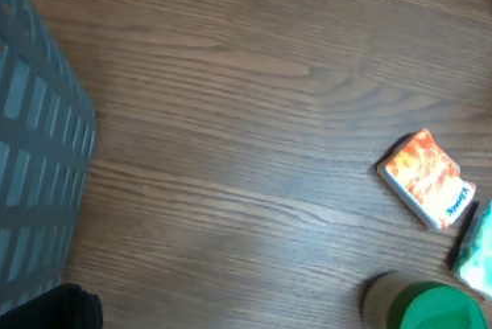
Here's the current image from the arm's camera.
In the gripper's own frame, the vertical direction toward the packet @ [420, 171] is down.
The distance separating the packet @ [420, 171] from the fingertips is 29.1 cm.
